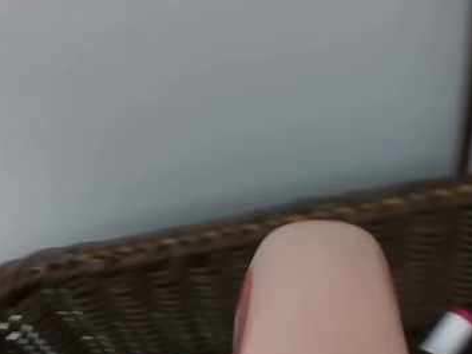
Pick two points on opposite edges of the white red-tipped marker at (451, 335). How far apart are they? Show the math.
Real span ≈ 2.0 cm
Opposite edges: (437, 323), (465, 346)
Span in pixels = sqrt((465 - 437)^2 + (346 - 323)^2) = 36 px
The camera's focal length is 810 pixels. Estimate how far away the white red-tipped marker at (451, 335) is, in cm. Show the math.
Depth = focal length * real span / span in pixels = 810 * 2.0 / 36 = 45.0 cm
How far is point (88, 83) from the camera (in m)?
0.362
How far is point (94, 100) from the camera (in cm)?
37.3
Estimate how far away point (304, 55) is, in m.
0.363
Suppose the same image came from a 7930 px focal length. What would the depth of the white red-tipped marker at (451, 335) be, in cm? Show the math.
Depth = focal length * real span / span in pixels = 7930 * 2.0 / 36 = 440.6 cm
